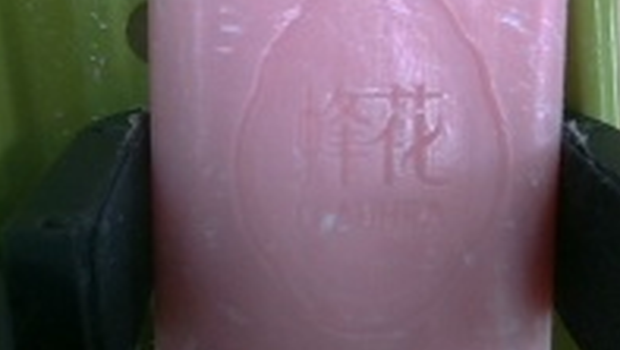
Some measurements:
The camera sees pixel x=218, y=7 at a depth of 66 mm.
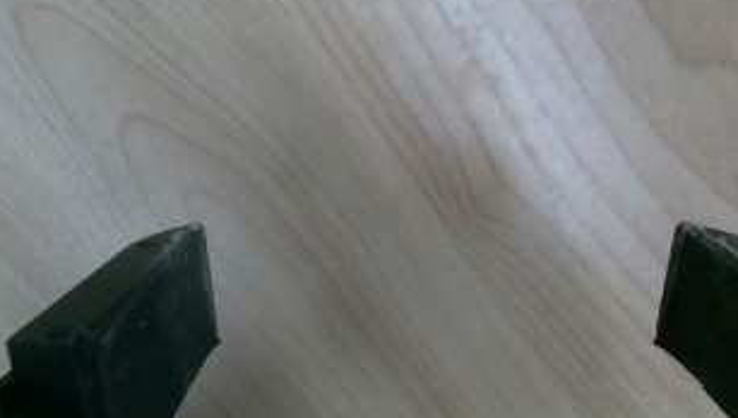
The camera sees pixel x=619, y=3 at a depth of 118 mm.
